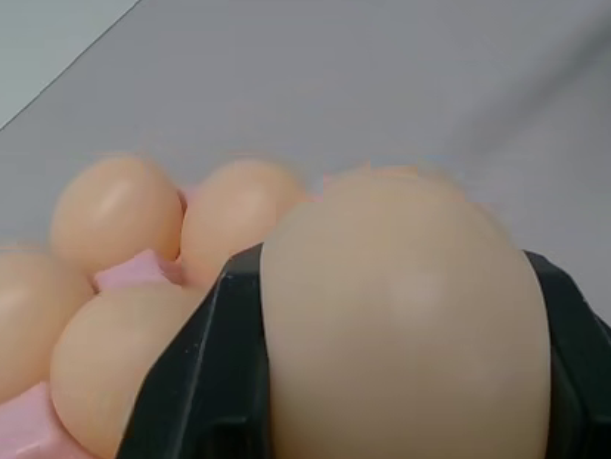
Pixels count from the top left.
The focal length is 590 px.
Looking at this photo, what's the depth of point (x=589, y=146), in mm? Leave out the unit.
220

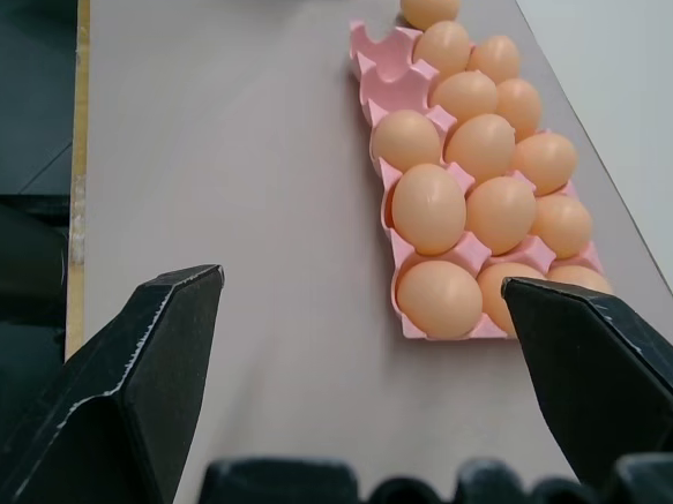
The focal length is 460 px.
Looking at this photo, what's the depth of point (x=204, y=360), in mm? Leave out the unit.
92

